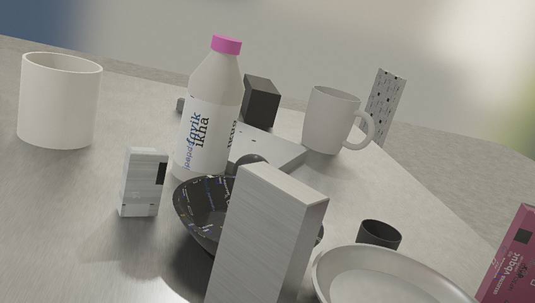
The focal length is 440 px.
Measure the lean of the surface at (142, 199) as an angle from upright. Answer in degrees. 0 degrees
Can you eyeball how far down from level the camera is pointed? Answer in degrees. 19 degrees
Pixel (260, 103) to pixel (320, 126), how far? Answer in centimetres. 12 centimetres
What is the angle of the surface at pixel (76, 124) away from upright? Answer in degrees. 0 degrees
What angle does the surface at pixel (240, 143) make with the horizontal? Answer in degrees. 0 degrees
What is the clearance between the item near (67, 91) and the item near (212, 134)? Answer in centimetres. 9 centimetres
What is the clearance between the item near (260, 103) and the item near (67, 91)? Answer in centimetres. 27 centimetres
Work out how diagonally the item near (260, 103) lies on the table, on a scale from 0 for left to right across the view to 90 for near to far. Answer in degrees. 81 degrees
